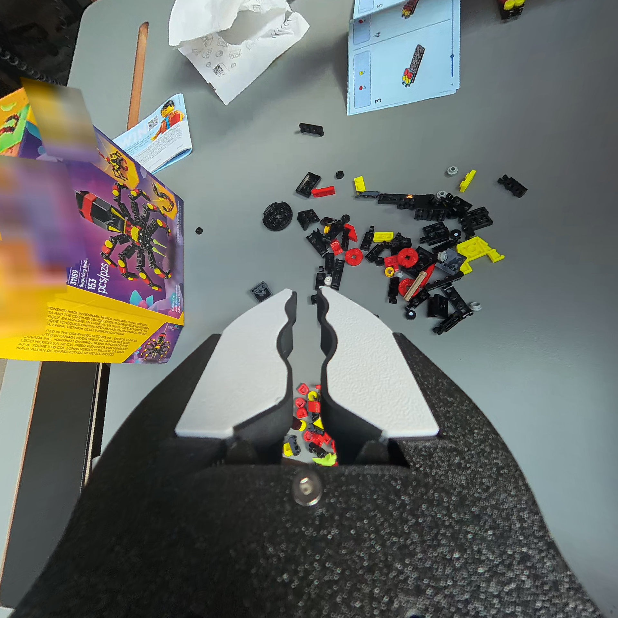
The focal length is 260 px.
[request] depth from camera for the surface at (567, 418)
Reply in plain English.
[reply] Estimated at 6.5 in.
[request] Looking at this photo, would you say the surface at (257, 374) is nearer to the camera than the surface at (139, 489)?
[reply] nope
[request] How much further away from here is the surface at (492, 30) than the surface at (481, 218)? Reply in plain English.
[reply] About 1.6 in.
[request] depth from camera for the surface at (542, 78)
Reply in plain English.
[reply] It's roughly 8.8 in from the lens.
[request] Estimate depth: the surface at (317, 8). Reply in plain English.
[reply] Roughly 12.9 in from the viewpoint.
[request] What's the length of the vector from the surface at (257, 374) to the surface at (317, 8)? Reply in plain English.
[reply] Roughly 18.5 in.
